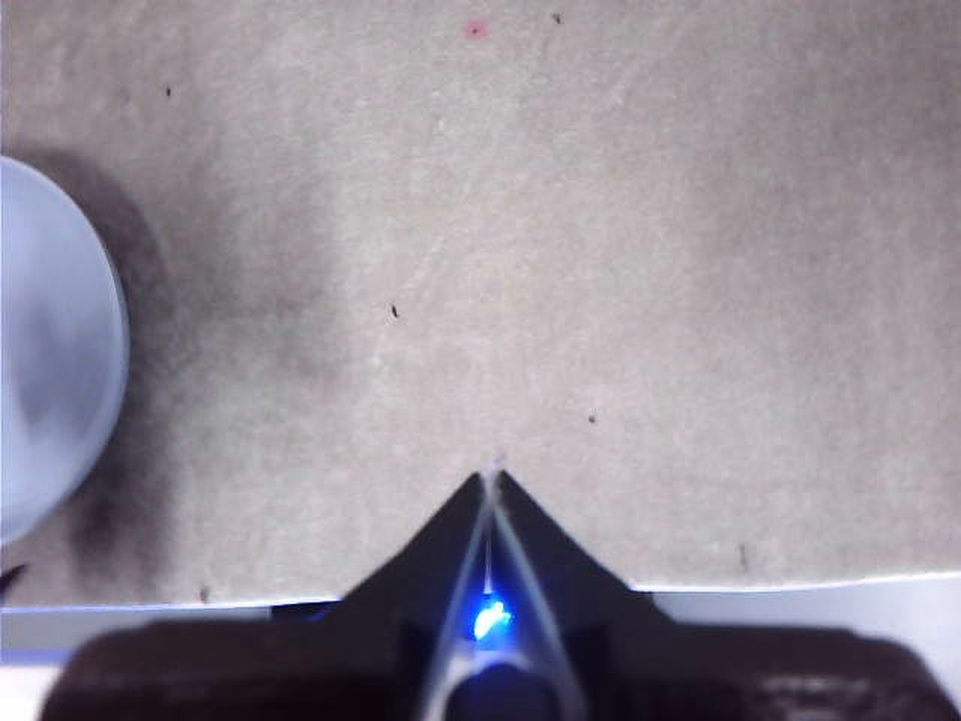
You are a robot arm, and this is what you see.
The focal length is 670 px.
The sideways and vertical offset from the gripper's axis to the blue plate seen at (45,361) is 22.9 cm to the left and 5.5 cm down.
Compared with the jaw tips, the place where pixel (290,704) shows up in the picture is lower.
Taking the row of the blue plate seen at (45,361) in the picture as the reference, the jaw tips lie below it.
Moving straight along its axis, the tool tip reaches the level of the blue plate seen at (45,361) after 21.0 cm.
